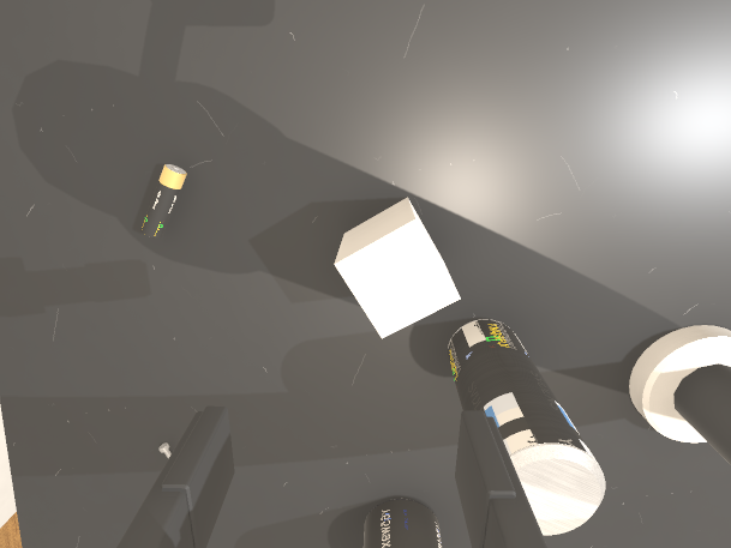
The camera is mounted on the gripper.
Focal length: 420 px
Q1. Looking at the gripper, is the bolt off to its left or its right?
A1. left

Q2. if the hand moves 130 millimeters straight ahead, does it still fall short of the battery
True or false?
A2. true

Q3. Relative to the gripper, how far over to the left or right is the battery (mm)?
A3. left by 129 millimeters

Q4. I need to point straight at the block. How much left/right, how much up/down (mm)?
A4. right by 22 millimeters / up by 11 millimeters

Q5. lateral delta fingertips to the can at (x=527, y=423)
Report lengths in mm.
A5. right by 83 millimeters

